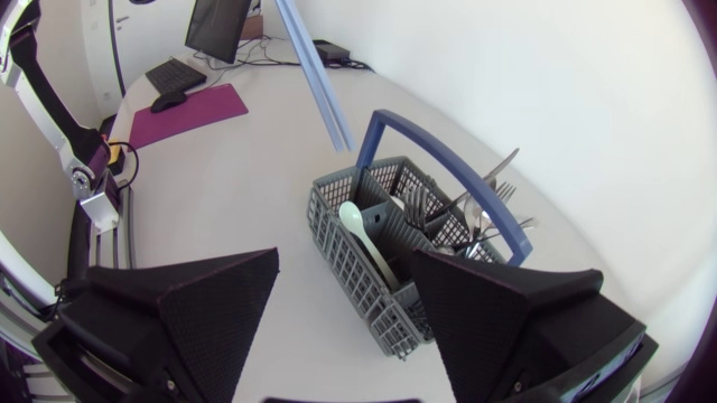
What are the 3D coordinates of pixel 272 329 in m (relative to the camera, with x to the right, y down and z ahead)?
(-0.094, 0.176, 0.274)

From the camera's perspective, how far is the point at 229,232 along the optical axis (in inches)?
14.36

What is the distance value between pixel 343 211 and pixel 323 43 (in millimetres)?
1072

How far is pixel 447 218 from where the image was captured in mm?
309

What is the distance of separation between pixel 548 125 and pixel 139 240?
0.934 m

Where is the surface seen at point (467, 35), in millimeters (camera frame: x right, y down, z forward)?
(357, -460, 601)

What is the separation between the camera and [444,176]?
0.542m

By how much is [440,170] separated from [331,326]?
0.413 meters

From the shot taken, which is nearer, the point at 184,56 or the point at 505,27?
the point at 505,27

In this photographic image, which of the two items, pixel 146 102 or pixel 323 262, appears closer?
pixel 323 262

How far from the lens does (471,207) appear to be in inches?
10.24

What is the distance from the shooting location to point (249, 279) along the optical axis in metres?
0.073

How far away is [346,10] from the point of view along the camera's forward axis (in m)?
0.970

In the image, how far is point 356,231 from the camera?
0.279m

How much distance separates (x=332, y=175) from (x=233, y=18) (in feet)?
2.574

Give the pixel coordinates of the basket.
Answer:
(370,279)

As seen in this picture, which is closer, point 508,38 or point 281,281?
point 281,281

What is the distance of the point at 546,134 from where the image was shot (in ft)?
1.706
